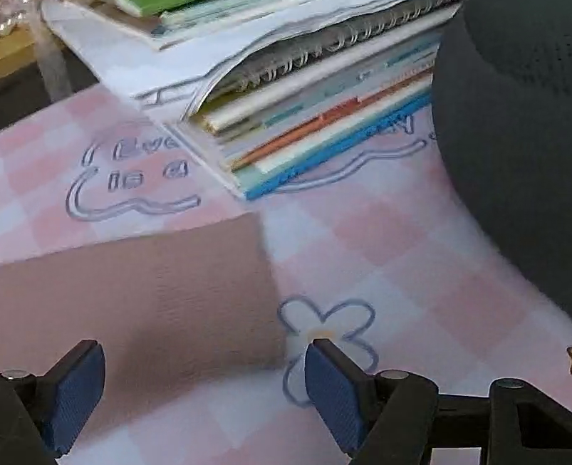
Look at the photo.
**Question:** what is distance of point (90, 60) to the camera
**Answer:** It's 19.6 cm away.

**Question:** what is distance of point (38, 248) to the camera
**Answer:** It's 22.6 cm away.

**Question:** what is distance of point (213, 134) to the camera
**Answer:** It's 20.0 cm away.

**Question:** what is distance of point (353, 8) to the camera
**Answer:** It's 19.1 cm away.

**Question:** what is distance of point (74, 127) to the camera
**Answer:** It's 30.2 cm away.

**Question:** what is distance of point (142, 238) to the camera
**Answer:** It's 22.2 cm away.

